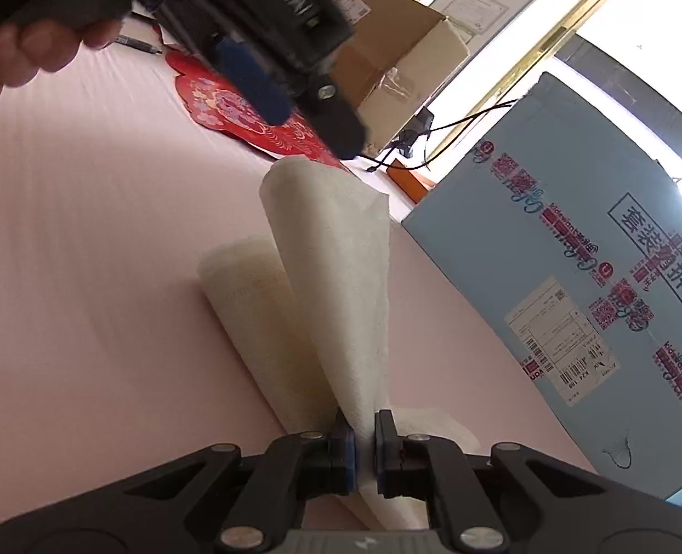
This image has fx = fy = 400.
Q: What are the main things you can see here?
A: cloth, boxes, gripper, pen, fingers, red decoration, cables
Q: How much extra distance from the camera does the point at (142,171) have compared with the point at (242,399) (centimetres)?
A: Around 7.2 cm, I think.
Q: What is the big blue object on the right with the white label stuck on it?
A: a cardboard box
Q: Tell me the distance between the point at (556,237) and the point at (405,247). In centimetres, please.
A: ~17.2 cm
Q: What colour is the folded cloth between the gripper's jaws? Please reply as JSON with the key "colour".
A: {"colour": "cream"}
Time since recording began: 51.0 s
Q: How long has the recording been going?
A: The recording has been going for 51.0 s.
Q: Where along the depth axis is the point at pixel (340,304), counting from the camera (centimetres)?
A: 11.5 cm from the camera.
